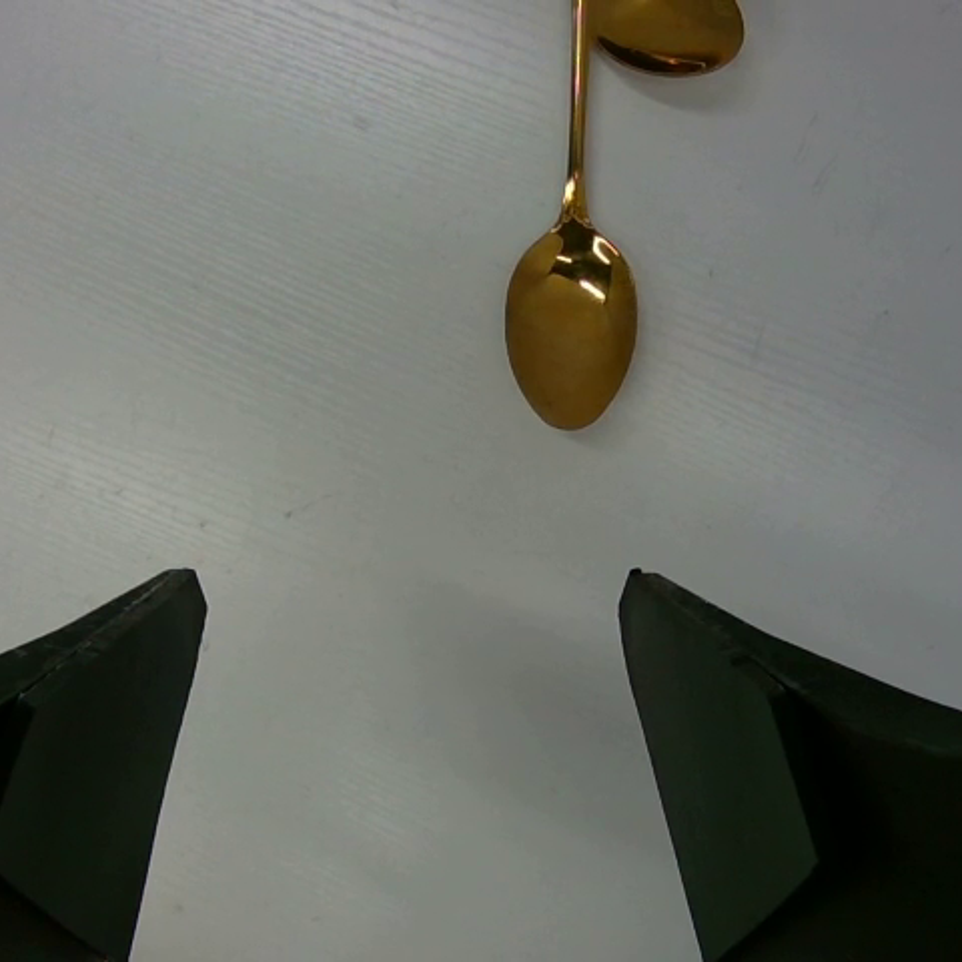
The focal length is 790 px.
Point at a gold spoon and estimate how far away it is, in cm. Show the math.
Position in the image: (674, 39)
Endpoints: (600, 38), (744, 38)
Size in pixels = 744 - 600 = 144 px
Actual size ≈ 4.1 cm
Distance = focal length × actual size / size in pixels = 790 × 4.1 / 144 = 22.5 cm
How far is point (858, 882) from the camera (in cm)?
6.9
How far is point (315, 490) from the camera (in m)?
0.297
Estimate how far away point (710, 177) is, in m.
0.251
